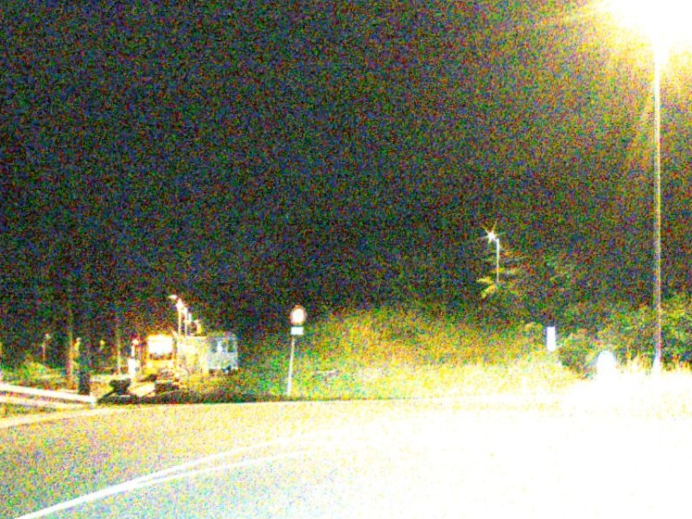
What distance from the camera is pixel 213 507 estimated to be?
14.3 meters

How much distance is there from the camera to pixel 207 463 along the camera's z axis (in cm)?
1945

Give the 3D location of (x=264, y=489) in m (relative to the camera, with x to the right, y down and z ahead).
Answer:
(-0.86, 2.33, 16.02)

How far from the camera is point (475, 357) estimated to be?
5496 cm

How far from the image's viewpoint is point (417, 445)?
79.8 ft

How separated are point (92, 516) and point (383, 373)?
113 feet

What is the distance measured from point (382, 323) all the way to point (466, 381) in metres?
3.53

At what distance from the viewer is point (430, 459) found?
21.2m

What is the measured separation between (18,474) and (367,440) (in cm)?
879

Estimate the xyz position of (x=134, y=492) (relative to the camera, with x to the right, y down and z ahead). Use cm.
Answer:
(-213, 227, 1558)

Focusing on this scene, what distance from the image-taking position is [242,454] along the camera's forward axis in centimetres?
2127

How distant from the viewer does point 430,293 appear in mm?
68870

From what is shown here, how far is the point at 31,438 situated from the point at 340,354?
2530 cm

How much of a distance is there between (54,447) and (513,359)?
3813 cm

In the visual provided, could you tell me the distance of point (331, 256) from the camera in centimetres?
6863

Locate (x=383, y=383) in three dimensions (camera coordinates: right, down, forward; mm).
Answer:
(1183, 3732, 47476)

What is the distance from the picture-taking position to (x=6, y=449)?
2113cm
